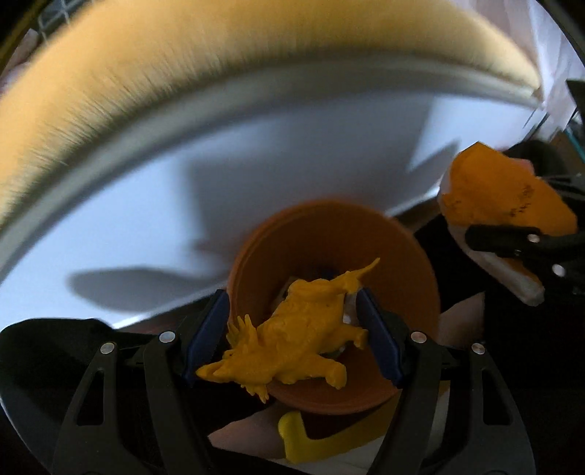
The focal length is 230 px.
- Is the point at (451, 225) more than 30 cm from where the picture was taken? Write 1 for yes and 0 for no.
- 0
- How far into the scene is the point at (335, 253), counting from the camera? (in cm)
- 35.6 cm
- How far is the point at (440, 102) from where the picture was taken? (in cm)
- 18.0 cm
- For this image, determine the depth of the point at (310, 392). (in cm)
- 19.4 cm
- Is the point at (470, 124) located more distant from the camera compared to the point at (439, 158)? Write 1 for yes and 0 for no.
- 0
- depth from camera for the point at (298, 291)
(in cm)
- 10.3 cm
